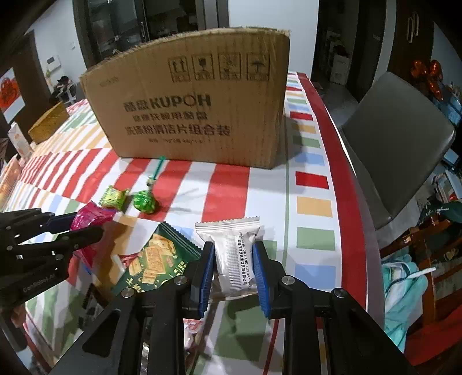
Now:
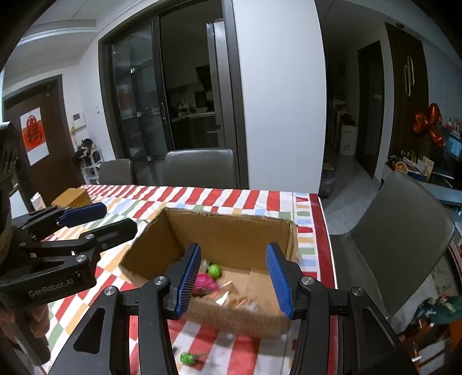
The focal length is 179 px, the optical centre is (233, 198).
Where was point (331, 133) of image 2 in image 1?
[322, 61]
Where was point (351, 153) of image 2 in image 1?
[342, 82]
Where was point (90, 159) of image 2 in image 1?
[67, 94]
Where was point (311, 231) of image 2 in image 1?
[300, 91]
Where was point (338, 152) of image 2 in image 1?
[328, 79]
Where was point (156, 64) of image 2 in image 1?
out of view
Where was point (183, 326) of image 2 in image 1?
[147, 167]
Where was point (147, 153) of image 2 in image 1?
hidden
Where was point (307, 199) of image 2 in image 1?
[295, 75]
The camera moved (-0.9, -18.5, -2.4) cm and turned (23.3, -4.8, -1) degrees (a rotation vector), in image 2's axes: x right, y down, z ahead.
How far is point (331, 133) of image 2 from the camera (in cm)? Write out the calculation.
Same point in image 1: (322, 61)
Lens distortion: too large to triangulate
Depth ~ 318.3 cm
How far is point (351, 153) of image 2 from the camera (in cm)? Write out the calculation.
Same point in image 1: (342, 82)
Lens distortion: too large to triangulate
Depth ~ 282.0 cm
